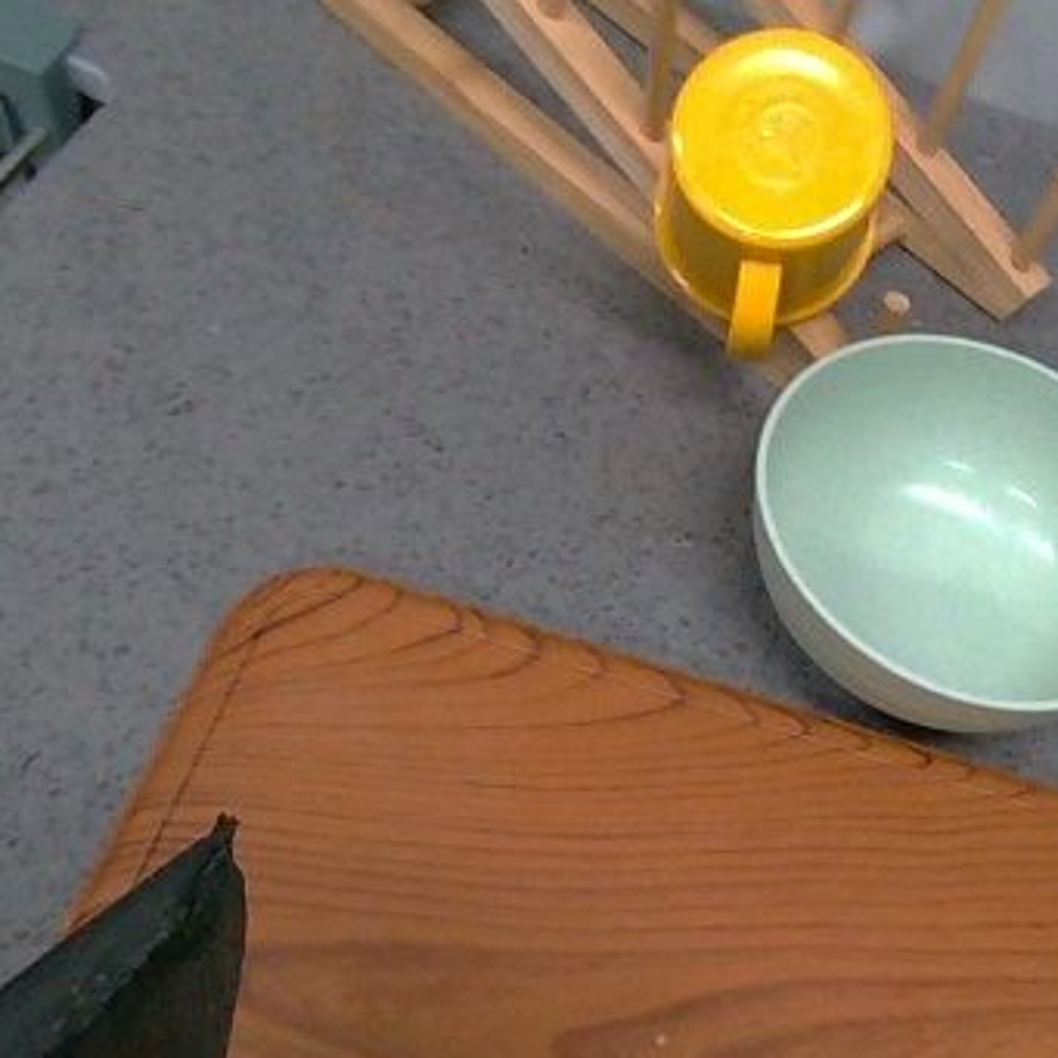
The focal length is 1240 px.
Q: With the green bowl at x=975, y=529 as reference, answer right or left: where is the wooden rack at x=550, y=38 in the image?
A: left
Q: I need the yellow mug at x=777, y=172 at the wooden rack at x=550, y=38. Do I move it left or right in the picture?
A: left
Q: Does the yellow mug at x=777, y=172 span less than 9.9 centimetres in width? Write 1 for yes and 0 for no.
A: 1
